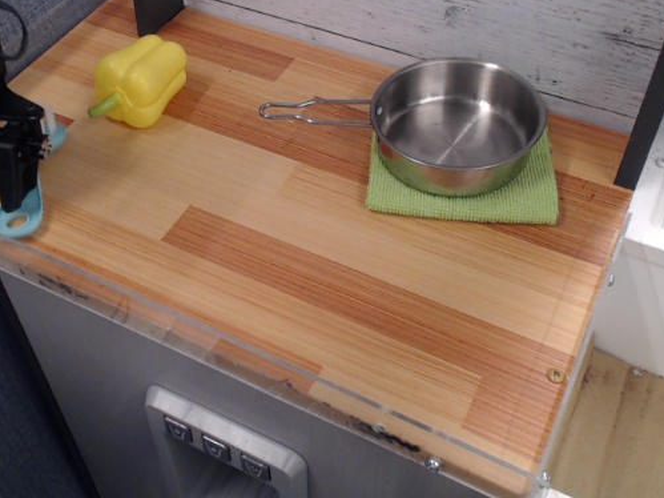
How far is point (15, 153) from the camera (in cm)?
43.4
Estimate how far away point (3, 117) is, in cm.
42.5
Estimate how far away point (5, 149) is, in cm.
43.0
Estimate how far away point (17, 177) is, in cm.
44.4
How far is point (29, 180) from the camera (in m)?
0.474
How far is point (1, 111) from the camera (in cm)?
42.8
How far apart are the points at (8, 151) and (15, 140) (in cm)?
0.7
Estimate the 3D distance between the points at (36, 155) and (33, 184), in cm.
4.0
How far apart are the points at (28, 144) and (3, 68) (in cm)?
5.1
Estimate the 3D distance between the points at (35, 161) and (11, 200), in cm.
2.6
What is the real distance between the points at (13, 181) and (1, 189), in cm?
1.2
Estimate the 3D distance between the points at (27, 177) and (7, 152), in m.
0.041
